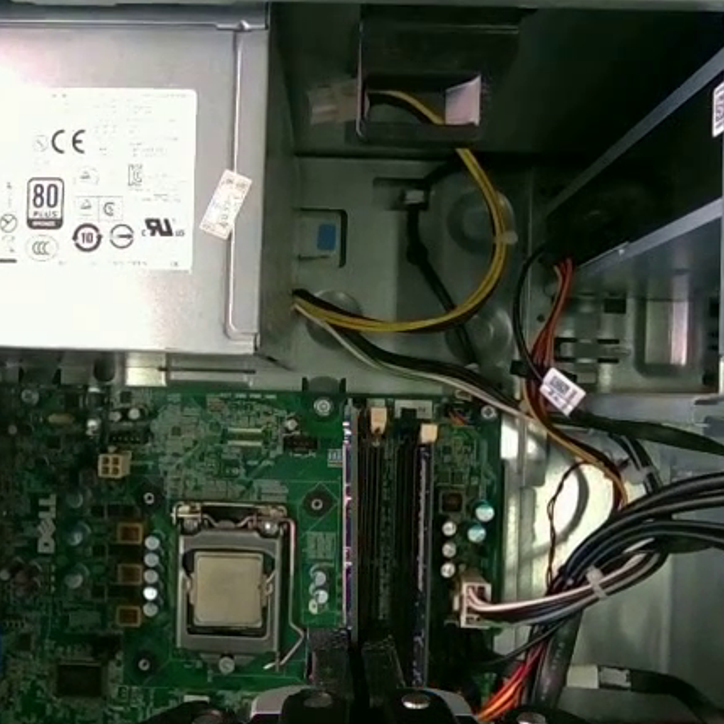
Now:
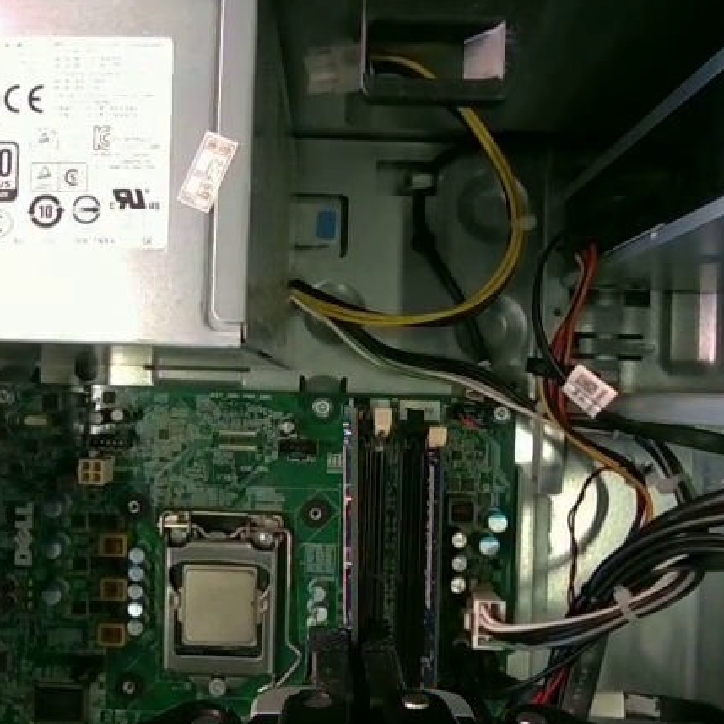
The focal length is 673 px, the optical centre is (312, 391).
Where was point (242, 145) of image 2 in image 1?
[255, 182]
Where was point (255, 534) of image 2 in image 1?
[261, 523]
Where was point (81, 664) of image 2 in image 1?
[100, 643]
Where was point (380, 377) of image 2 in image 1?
[376, 378]
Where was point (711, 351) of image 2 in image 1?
[683, 354]
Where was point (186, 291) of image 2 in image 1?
[207, 306]
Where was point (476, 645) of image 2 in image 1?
[464, 624]
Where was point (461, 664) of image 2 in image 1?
[450, 641]
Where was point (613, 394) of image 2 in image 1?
[582, 394]
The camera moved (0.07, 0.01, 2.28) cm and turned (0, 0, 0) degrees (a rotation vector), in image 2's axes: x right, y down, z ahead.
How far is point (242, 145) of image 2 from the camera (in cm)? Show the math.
Same point in image 1: (255, 182)
Lens distortion: small
Corrected for the turn = (255, 182) rotated by (0, 0, 0) degrees = (255, 182)
Parallax in y = 182 − 145 = 37 px
Pixels from centre = 182 − 391 = -209 px
Depth = (focal length × move down − pixels from centre × move ahead) ÷ parallax = (673 × 0.01 − (-209) × 2.28) ÷ 37 = (6.73 − (-476.52)) ÷ 37 = 483.25 ÷ 37 = 13.1 cm
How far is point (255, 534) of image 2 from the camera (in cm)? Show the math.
Same point in image 1: (261, 523)
Lens distortion: small
Corrected for the turn = (261, 523) rotated by (0, 0, 0) degrees = (261, 523)
Parallax in y = 523 − 534 = -11 px
Pixels from centre = 523 − 391 = 132 px
Depth = (focal length × move down − pixels from centre × move ahead) ÷ parallax = (673 × 0.01 − 132 × 2.28) ÷ (-11) = (6.73 − 300.96) ÷ (-11) = -294.23 ÷ (-11) = 26.7 cm
